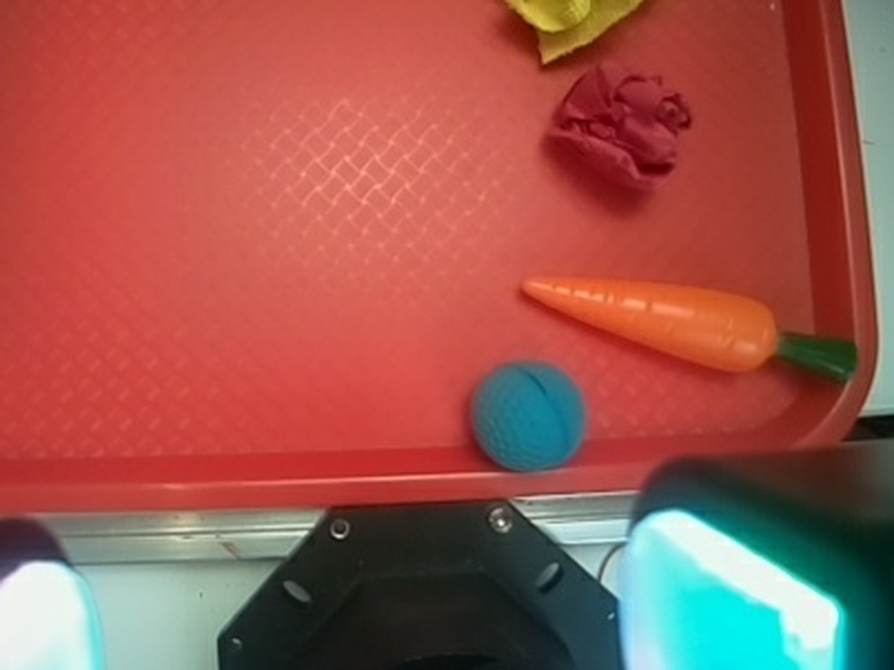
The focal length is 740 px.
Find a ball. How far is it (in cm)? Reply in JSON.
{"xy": [529, 418], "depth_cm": 24.7}
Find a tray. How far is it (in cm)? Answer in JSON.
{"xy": [183, 189], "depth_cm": 28.3}
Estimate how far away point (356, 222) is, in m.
0.284
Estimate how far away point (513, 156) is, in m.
0.287
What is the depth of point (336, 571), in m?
0.263
